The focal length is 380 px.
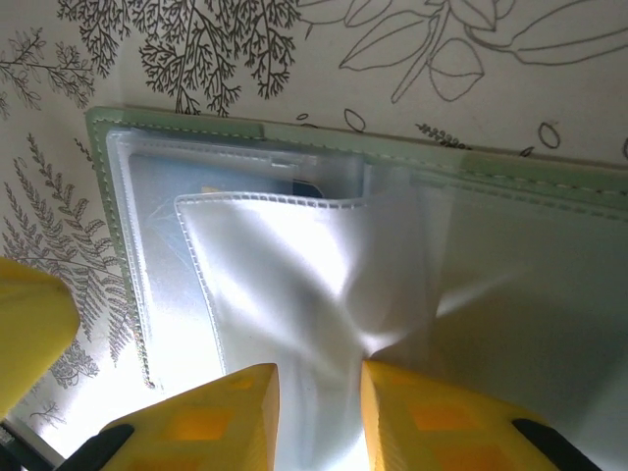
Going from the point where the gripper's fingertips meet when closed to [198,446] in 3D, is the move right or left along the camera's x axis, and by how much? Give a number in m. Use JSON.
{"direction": "left", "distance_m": 0.019}

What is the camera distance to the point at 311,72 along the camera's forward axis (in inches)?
3.08

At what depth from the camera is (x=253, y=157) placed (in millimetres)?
81

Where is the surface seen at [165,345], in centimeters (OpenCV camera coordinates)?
(-5.7, 4.1, 14.2)

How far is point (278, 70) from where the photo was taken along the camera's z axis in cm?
8.1

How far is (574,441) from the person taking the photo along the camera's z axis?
0.076 metres

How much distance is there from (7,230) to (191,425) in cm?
16.8

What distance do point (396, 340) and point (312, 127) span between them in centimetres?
5.0

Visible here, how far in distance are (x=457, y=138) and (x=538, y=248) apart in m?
0.024

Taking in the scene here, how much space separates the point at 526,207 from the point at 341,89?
1.61 inches

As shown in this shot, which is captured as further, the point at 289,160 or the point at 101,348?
the point at 101,348

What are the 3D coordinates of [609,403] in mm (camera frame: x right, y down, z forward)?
(54, 31, 70)

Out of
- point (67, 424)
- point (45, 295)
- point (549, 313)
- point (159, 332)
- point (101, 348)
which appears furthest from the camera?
point (67, 424)

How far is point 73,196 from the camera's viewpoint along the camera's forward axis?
13.9 cm

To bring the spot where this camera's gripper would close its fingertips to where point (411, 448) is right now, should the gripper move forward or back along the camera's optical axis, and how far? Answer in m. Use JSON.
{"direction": "back", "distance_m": 0.037}

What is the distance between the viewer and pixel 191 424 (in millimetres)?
67

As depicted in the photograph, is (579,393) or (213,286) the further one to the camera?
(213,286)

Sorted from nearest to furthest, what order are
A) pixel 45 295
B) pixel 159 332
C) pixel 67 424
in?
pixel 45 295, pixel 159 332, pixel 67 424

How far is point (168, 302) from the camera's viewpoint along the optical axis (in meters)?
0.126

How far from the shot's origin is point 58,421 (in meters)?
0.242

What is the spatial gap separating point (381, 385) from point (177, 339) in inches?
3.32

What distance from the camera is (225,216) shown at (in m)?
0.088

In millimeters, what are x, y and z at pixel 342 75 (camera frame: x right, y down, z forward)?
(5, -32, 75)

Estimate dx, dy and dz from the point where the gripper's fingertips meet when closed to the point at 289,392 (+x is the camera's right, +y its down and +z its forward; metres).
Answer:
(-0.009, 0.008, 0.013)

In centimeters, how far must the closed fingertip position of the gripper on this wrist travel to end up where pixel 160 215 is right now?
6.1

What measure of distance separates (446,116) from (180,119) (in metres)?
0.067

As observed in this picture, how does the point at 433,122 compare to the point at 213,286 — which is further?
the point at 213,286
